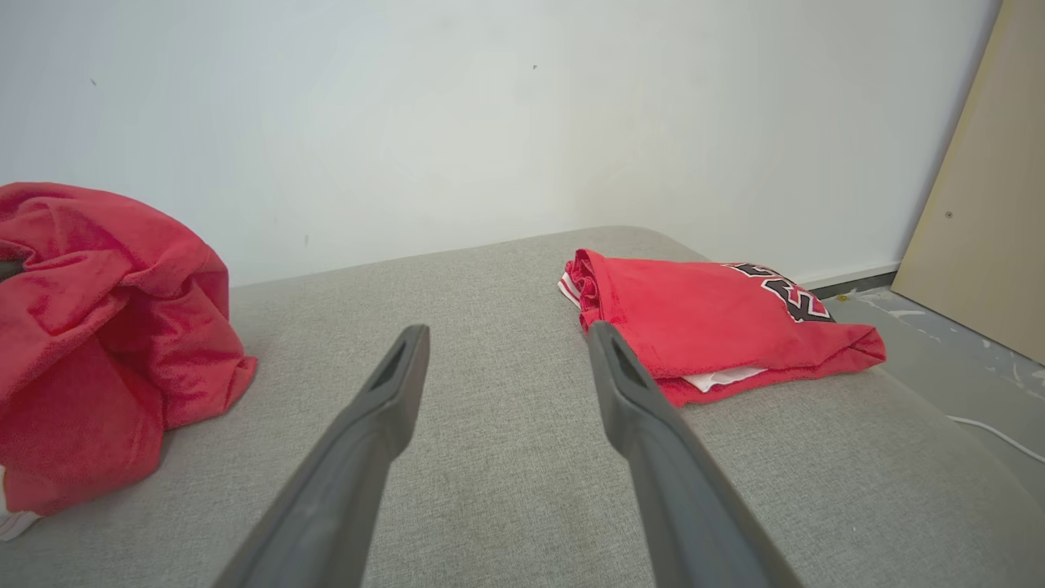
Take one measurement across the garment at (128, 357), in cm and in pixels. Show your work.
Real span: about 16.5 cm
Edges: (128, 198), (128, 483)
Span in the image = 483 - 198 = 285 px
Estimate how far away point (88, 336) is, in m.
0.196
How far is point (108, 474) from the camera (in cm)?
20.4
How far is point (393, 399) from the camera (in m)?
0.086
